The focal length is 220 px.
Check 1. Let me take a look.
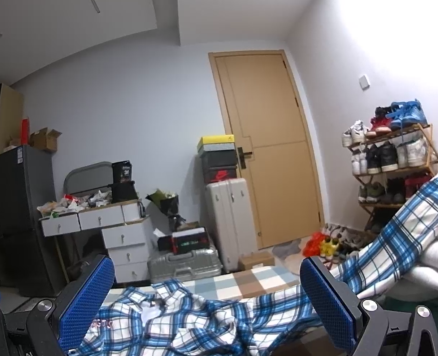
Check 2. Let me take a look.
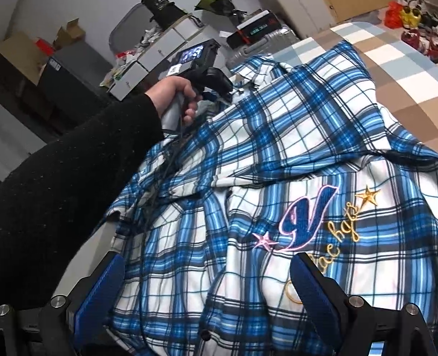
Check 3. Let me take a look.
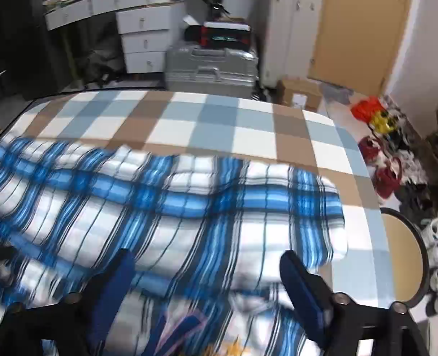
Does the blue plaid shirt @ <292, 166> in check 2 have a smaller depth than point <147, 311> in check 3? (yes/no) no
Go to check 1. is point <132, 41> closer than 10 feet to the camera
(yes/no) yes
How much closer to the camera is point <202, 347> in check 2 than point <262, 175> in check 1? 6.2 feet
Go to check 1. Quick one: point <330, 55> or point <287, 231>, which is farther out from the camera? point <287, 231>
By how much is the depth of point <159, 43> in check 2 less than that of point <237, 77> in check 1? 2.6 feet
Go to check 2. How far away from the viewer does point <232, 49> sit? approx. 4.0 feet
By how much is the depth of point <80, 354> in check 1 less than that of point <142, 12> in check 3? 2.2 feet
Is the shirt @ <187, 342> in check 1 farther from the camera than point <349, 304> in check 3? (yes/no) yes
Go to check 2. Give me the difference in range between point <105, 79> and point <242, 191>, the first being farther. approx. 4.3 feet
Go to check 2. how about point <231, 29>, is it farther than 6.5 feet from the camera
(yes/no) no
